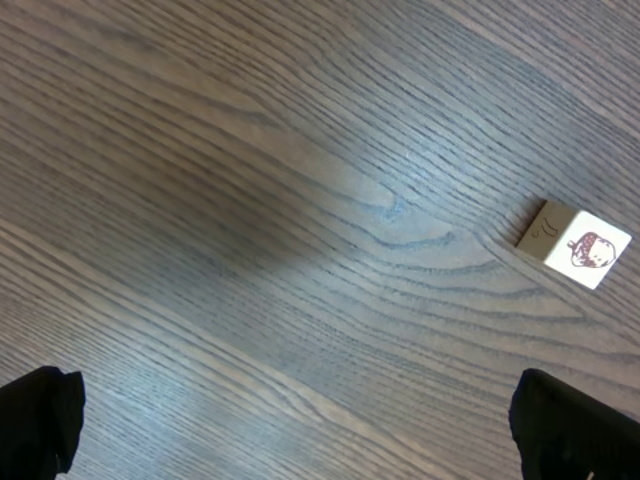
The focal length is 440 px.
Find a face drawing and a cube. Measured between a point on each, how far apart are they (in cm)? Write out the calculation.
Face drawing: at (594, 252), depth ≈ 20.6 cm
Cube: at (570, 240), depth ≈ 20.6 cm
Difference in the image plane ≈ 1.3 cm
Depth difference = 20.6 - 20.6 = 0.0 cm
Distance = sqrt(difference in the image plane^2 + depth difference^2) = sqrt(1.3^2 + 0.0^2) = 1.3 cm
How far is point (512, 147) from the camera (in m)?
0.225
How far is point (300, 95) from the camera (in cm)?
22.1
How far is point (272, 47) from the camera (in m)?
0.215
